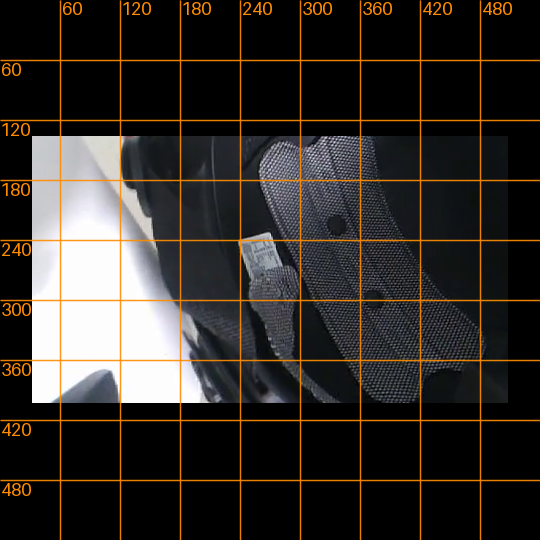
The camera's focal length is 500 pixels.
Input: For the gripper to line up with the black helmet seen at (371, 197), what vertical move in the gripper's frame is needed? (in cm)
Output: 0.5cm up.
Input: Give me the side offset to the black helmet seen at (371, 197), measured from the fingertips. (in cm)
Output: 5.3cm right.
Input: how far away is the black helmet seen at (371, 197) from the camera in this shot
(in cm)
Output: 30.5cm.
